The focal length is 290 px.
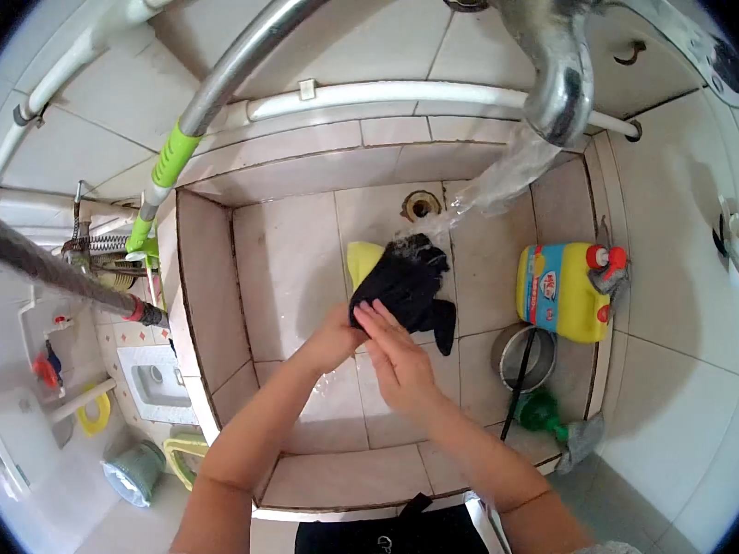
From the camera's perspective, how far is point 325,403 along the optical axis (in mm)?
751

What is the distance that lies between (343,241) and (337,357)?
0.24m

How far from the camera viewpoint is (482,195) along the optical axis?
0.50 meters

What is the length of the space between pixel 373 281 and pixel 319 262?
0.19 metres

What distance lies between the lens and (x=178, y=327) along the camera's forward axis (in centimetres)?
32.0

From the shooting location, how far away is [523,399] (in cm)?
46.2

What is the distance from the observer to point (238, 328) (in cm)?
47.0

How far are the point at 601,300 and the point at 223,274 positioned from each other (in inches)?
23.27

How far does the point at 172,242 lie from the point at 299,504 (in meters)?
0.46

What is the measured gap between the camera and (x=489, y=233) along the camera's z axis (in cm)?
50.9

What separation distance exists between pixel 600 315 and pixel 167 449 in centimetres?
160.4

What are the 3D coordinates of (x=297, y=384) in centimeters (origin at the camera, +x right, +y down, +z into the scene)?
(-7.9, 11.8, 29.0)

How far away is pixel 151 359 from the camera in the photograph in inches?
37.44

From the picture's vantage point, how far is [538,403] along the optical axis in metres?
0.45

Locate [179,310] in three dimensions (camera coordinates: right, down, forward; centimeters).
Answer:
(-25.4, 4.3, 31.6)

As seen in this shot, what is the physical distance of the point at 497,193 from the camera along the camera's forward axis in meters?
0.50

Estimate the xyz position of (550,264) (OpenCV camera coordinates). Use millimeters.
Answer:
(297, -22, 398)
